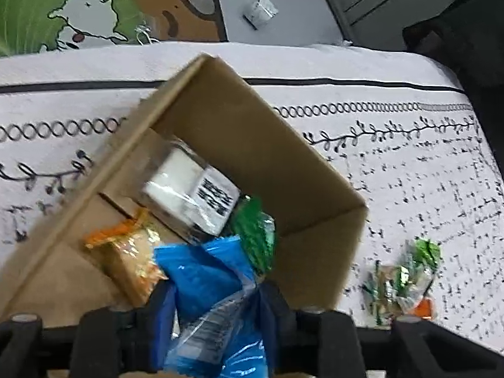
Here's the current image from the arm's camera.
When adding a border on one side to centre the orange packet at <132, 258>, which side is left without a border, left or right?
=> right
If a sensor reports each object's distance from the lens in meters, which reading would be lower, the blue snack packet at <217, 306> or the orange packet at <132, 258>?
=> the blue snack packet
Flicking between left and right images of a stereo camera here, which would appear to jump more: the blue snack packet at <217, 306> or the green packet at <254, 231>?
=> the blue snack packet
